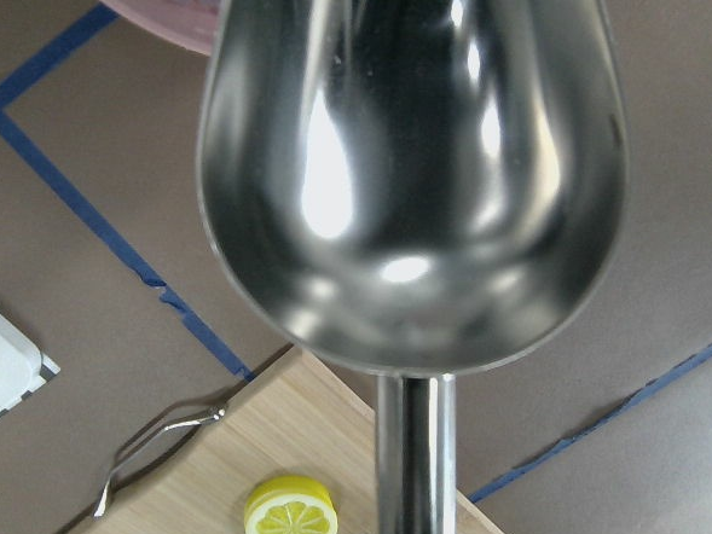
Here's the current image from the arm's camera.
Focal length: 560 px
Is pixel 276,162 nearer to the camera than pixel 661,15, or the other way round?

It's pixel 276,162.

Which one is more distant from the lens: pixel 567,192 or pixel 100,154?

Pixel 100,154 is the farther one.

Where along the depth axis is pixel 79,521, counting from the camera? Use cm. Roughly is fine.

Somewhere near 38 cm.

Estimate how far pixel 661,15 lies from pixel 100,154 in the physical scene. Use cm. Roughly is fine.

Looks like 31 cm.

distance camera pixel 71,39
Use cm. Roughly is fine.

I'd say 28 cm.

